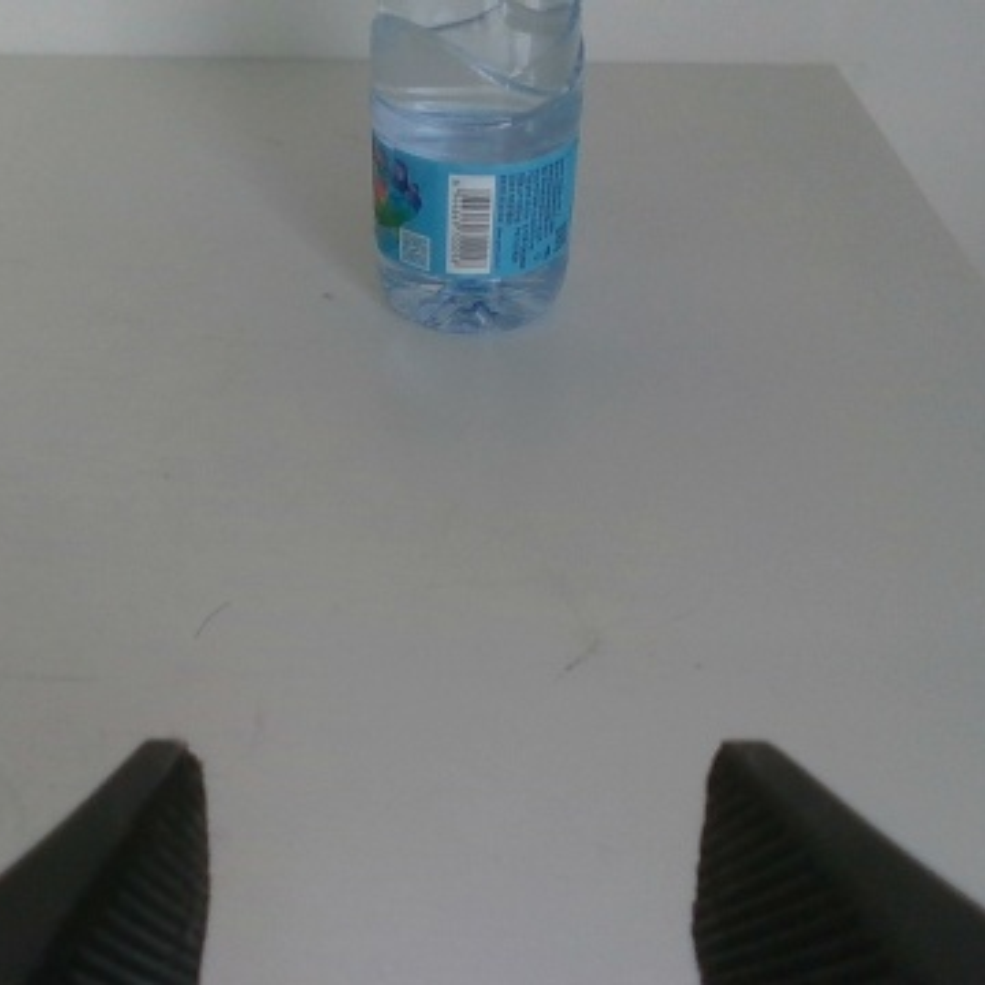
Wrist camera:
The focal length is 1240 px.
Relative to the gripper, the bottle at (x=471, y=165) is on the right.
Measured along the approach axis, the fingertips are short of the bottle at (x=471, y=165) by 27.8 cm.
